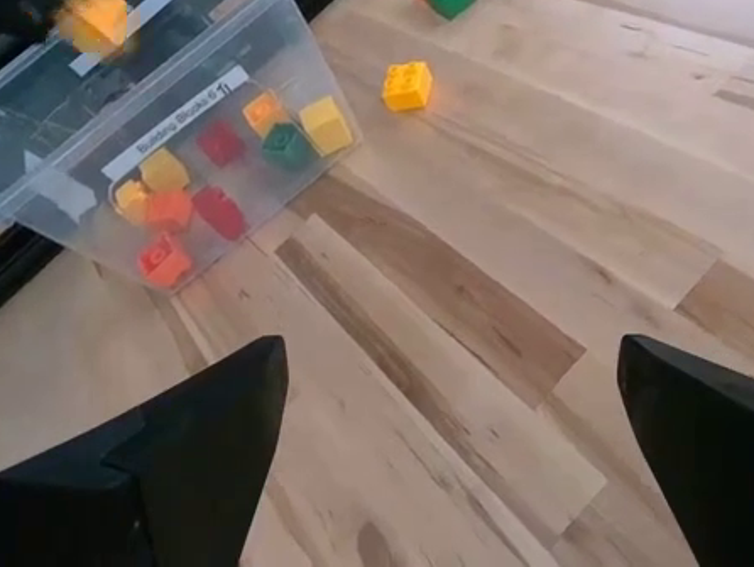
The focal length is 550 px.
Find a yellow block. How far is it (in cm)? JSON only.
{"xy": [166, 176], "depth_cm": 36.5}
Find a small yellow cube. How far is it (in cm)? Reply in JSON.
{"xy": [323, 121], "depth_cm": 40.8}
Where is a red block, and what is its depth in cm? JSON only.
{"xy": [218, 210], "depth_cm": 41.0}
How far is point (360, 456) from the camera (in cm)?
31.3
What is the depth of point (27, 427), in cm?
43.5
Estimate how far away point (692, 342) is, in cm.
27.4
